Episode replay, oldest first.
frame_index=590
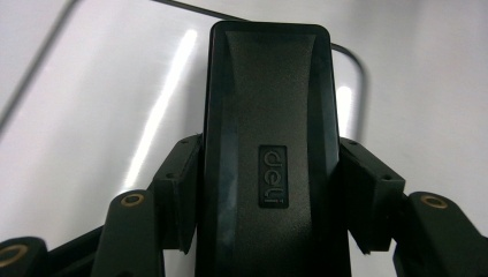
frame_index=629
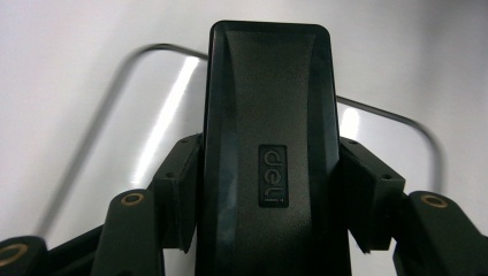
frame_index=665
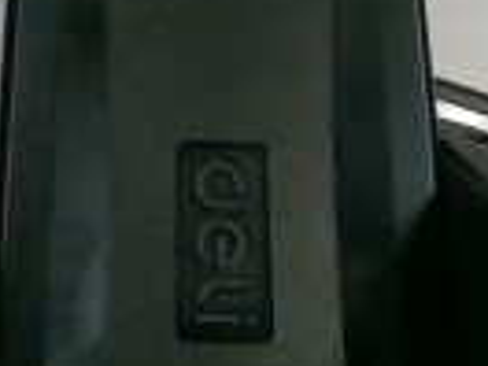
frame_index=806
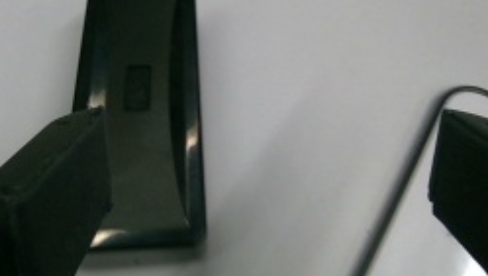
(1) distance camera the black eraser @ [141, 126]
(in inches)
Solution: Roughly 6.4 in.
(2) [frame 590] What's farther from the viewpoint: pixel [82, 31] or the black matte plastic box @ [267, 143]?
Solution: Pixel [82, 31] sits farther back.
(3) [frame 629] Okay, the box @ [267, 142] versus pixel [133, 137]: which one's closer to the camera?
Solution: Looks like the box @ [267, 142].
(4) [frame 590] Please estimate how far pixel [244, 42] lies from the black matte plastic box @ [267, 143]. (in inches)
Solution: Around 1.5 in.
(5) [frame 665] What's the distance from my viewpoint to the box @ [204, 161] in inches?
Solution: Depth: 3.2 in.
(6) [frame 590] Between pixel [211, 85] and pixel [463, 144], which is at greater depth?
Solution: The farther one is pixel [463, 144].
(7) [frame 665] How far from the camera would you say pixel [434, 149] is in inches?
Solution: Estimated at 3.4 in.
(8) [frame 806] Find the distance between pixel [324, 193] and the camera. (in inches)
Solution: Around 7.3 in.
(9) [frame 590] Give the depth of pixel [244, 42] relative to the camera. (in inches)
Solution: That's 3.6 in.
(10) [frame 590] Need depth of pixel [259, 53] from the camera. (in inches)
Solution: Roughly 3.5 in.
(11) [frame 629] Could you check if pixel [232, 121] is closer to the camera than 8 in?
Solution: yes
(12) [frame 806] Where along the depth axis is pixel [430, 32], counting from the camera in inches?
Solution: That's 9.3 in.
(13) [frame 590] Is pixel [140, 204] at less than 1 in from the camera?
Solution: no
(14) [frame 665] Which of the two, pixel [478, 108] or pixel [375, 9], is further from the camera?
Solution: Pixel [478, 108] sits farther back.
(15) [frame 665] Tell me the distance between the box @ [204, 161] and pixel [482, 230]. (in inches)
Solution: Around 1.1 in, point to point.
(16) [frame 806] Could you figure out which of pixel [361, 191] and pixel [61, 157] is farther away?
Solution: Pixel [361, 191] is more distant.
